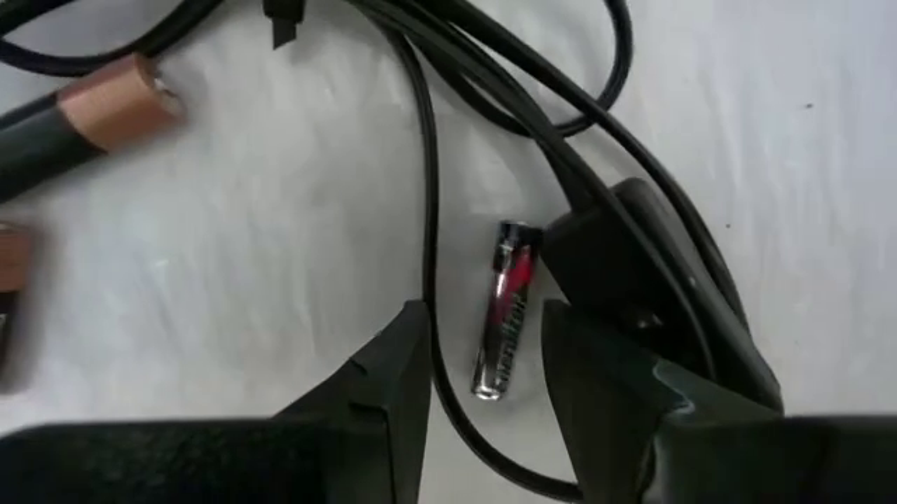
Q1. In the camera's frame, with x right, y down, z forward, what is the (x, y, z) position of the black-and-red battery in centimetres?
A1. (1.4, 1.5, 11.8)

Q2. Provide the 3D position vector of the black plug in the camera's frame, axes x right, y down, z forward, in centimetres.
A2. (4.2, 0.5, 10.1)

